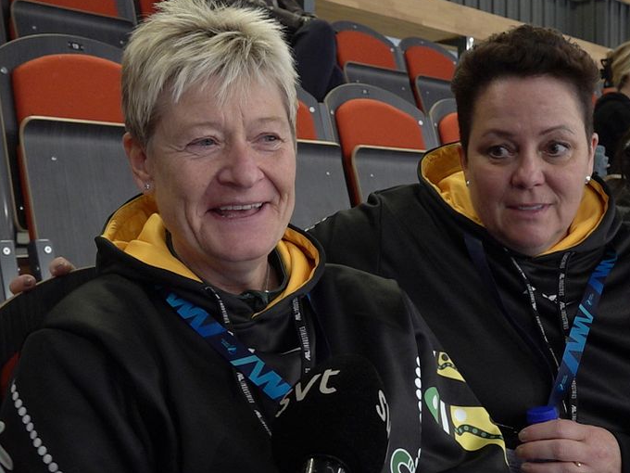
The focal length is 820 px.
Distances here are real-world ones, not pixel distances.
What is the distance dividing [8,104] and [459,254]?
3.99 ft

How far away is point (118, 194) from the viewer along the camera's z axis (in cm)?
185

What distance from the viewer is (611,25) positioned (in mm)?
7704

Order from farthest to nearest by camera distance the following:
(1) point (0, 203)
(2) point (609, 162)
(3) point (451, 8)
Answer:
(3) point (451, 8) → (2) point (609, 162) → (1) point (0, 203)

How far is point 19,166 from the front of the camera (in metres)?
1.79

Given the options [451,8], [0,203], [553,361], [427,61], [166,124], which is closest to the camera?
[166,124]

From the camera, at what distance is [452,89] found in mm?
1362

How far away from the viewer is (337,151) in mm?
2316

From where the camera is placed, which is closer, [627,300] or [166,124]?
[166,124]

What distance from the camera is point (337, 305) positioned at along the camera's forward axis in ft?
3.35

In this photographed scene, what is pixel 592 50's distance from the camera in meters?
6.72

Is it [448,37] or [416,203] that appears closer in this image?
[416,203]

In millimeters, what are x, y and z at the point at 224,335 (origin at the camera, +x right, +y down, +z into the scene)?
(-98, 107, 893)

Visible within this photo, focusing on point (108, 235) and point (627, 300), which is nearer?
point (108, 235)

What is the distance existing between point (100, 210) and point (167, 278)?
3.17 ft

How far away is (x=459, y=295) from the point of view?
1.26 meters

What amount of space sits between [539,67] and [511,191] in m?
0.19

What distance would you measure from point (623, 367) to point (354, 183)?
126 cm

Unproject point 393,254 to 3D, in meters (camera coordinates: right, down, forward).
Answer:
(0.13, 0.03, 1.32)

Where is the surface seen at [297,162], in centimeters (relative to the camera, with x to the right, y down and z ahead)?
(-4, -19, 216)

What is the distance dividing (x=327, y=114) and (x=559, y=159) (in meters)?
1.37

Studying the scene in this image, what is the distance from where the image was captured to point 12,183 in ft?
5.94

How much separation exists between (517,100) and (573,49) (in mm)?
131
